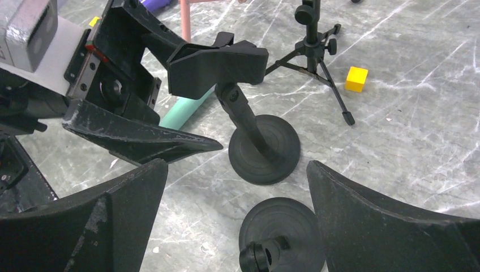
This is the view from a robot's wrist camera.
<question>Relative to the hand, does the black stand at (311, 48) fall on the left or right?</question>
<answer>Right.</answer>
<question>After a 38 centimetres push forward along its pointing axis, is the end effector still shy of the black stand at (311, 48)?</question>
<answer>No.</answer>
